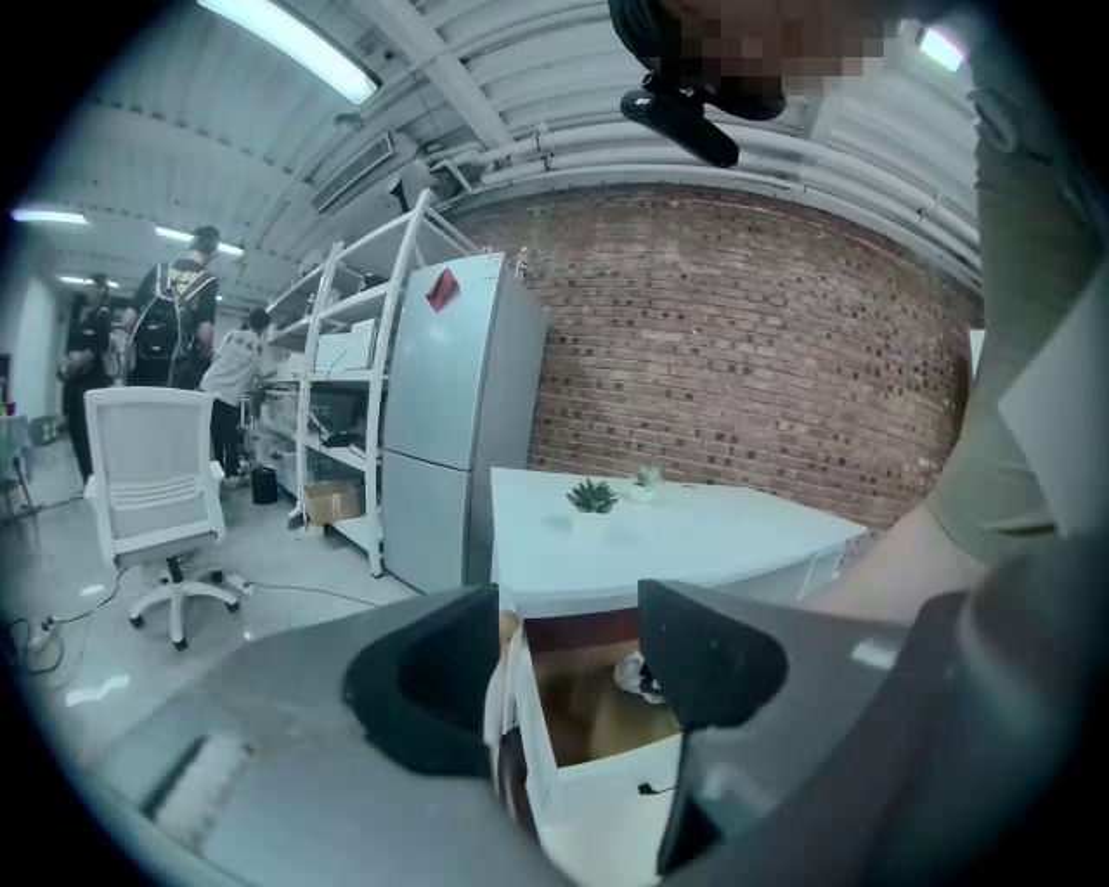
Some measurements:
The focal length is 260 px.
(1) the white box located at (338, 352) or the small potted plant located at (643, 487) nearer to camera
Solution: the small potted plant
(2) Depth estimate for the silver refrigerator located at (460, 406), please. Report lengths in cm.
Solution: roughly 90.0 centimetres
